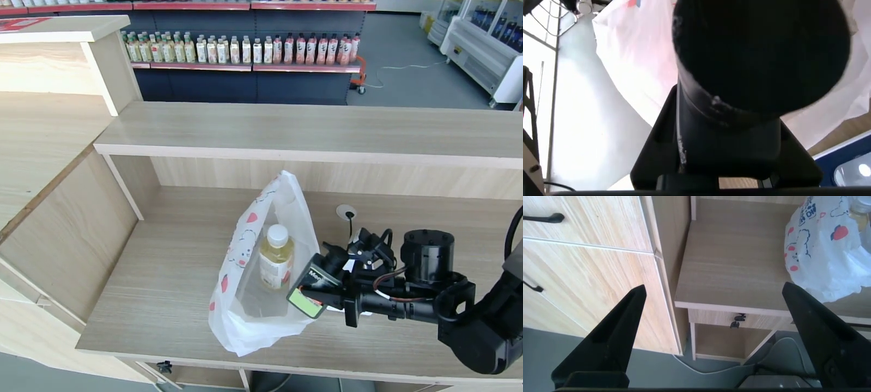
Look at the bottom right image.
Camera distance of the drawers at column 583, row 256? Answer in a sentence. The drawers at column 583, row 256 is at a depth of 38.2 cm.
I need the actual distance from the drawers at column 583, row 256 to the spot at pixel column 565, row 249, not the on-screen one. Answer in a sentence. Between the drawers at column 583, row 256 and the spot at pixel column 565, row 249, the distance is 3.5 cm.
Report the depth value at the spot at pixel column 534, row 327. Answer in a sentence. The camera is separated from the spot at pixel column 534, row 327 by 103.9 cm.
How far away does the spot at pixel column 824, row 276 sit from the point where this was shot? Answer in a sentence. The z-distance from the camera to the spot at pixel column 824, row 276 is 33.7 cm.
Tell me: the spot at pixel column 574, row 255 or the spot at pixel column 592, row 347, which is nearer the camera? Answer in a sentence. Comparing how far the spot at pixel column 574, row 255 and the spot at pixel column 592, row 347 are from the camera, the nearer is the spot at pixel column 592, row 347.
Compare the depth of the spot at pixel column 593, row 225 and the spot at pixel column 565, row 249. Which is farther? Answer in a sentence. From the camera's viewpoint, the farther of the spot at pixel column 593, row 225 and the spot at pixel column 565, row 249 is the spot at pixel column 565, row 249.
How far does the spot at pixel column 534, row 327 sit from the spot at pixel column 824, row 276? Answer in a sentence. A string stretched from the spot at pixel column 824, row 276 to the spot at pixel column 534, row 327 would measure 140.1 cm.
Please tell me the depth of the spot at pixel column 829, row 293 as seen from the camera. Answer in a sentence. Measured from the camera, the spot at pixel column 829, row 293 is 34.4 cm away.
